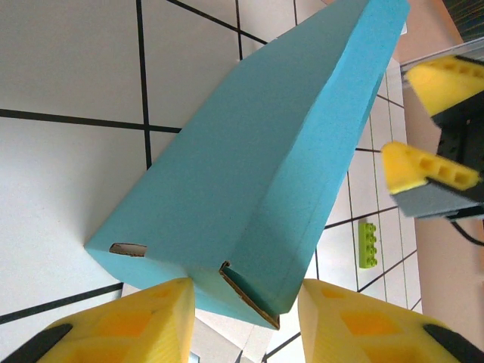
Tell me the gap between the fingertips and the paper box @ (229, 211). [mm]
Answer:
About 26 mm.
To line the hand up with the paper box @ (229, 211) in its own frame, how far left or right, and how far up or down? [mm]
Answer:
5 mm left; 20 mm up.
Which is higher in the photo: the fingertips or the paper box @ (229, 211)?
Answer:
The paper box @ (229, 211).
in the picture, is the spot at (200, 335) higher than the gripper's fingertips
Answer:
No.
